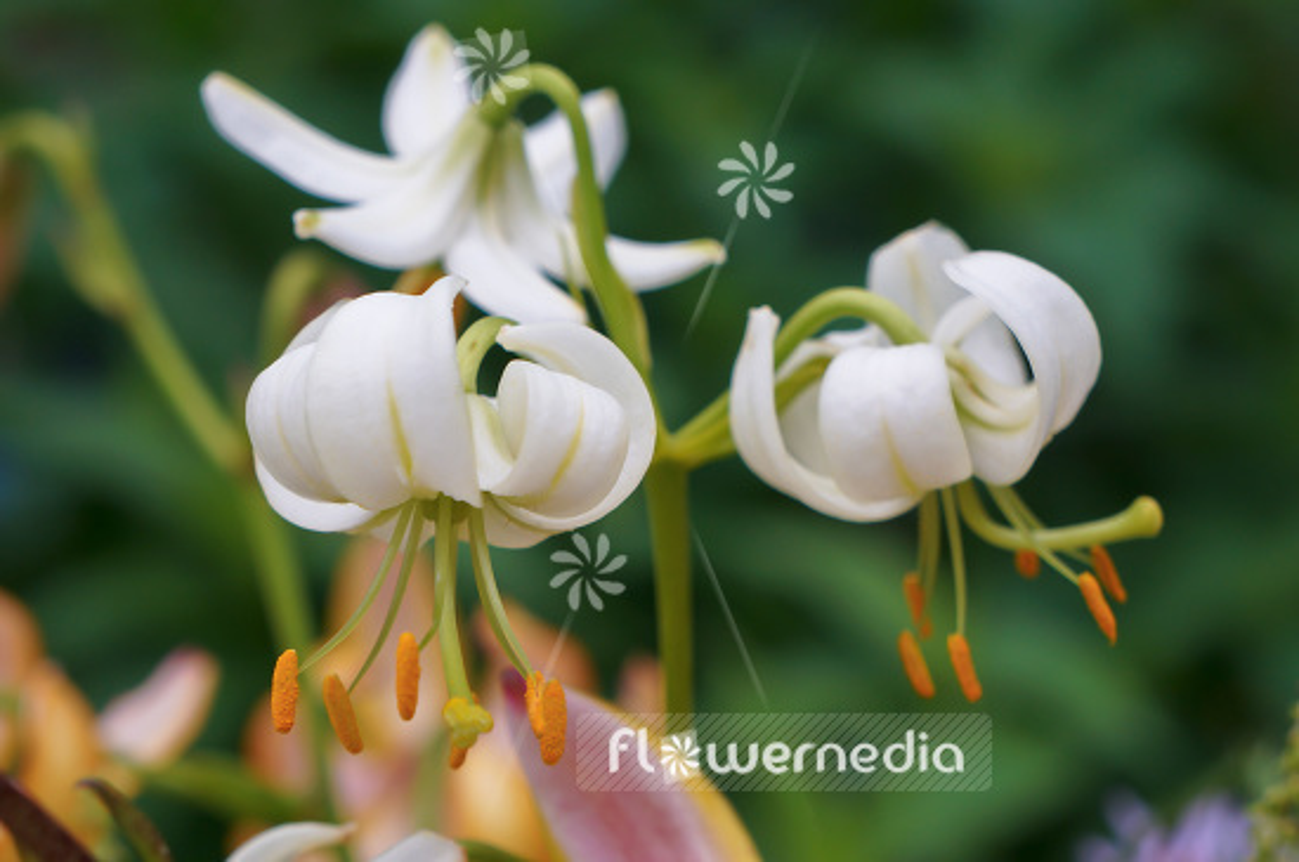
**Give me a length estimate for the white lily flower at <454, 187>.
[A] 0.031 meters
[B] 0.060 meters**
B

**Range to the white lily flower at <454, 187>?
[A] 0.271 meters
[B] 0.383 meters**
A

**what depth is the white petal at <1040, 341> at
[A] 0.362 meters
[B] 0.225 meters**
B

